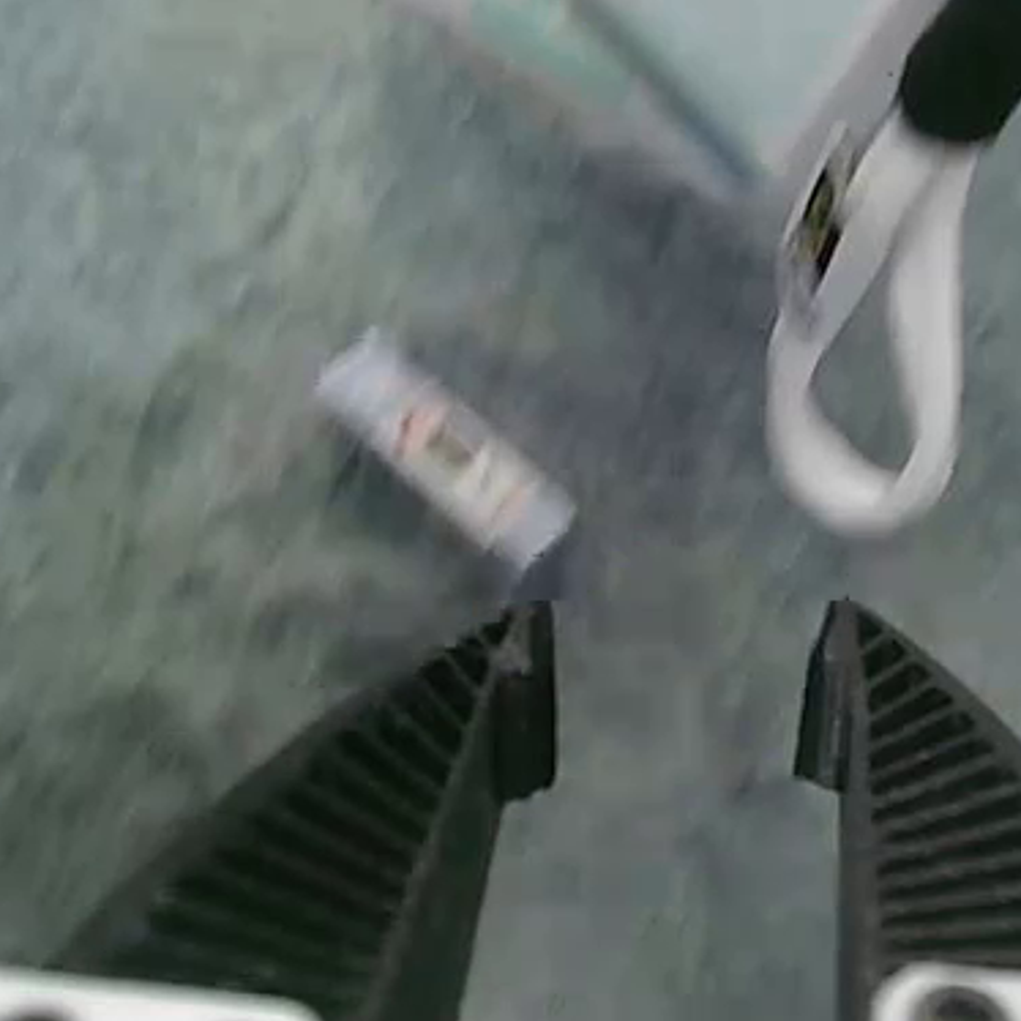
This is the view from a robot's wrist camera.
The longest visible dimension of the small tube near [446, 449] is 6.5cm.
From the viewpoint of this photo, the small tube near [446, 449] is 26.3cm away.
